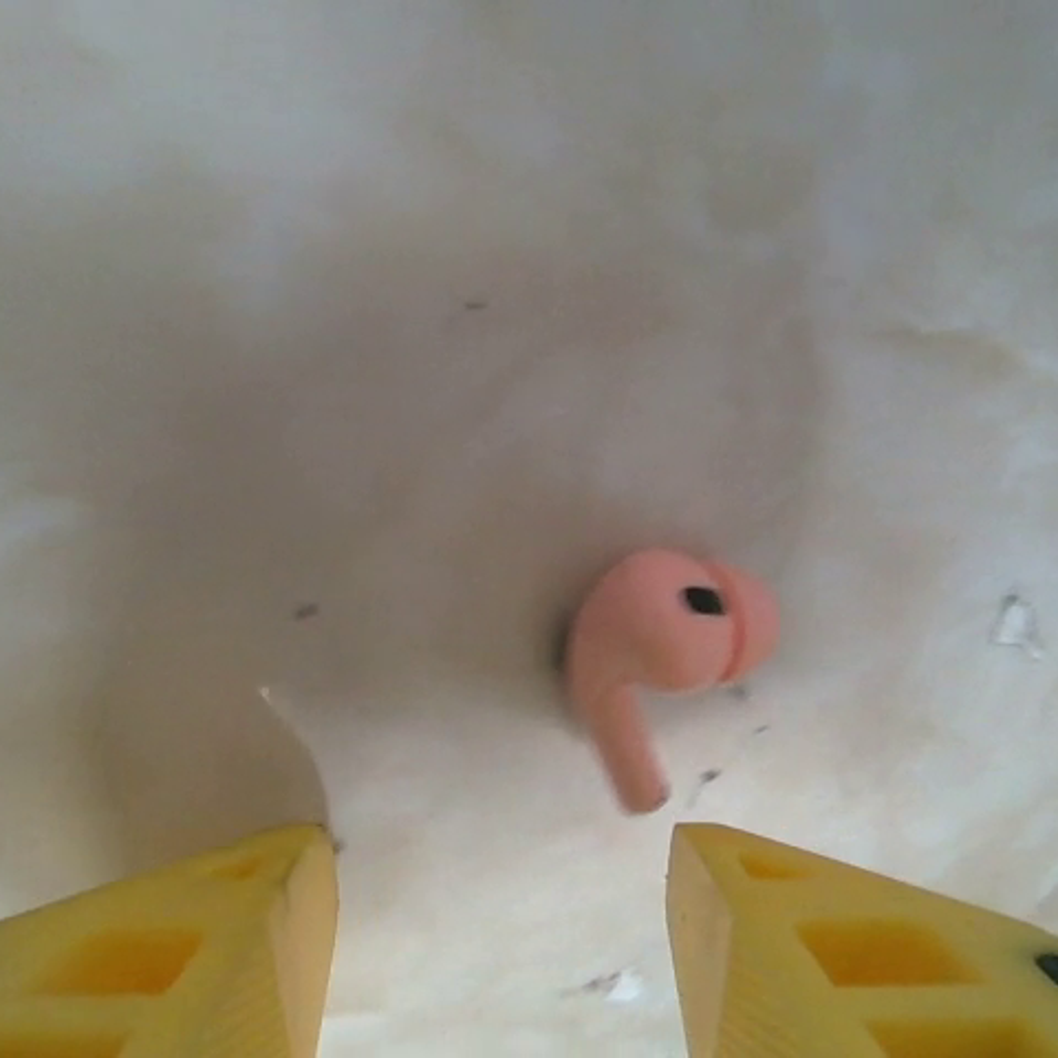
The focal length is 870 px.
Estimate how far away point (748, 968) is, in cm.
6.6
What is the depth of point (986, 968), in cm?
6.1
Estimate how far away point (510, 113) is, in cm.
7.2
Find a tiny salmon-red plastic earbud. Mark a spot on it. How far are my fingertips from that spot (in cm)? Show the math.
Where the fingertips would meet: at (504, 865), depth ≈ 9.3 cm
Tiny salmon-red plastic earbud: at (671, 622), depth ≈ 8.6 cm
Forward = object depth − fingertip depth = 8.6 − 9.3 = -0.7 cm
Right of the fingertips ≈ 1.6 cm
Down from the fingertips ≈ -2.7 cm
Distance = √(forward² + right² + down²) = √((-0.7)² + 1.6² + (-2.7)²) = 3.2 cm
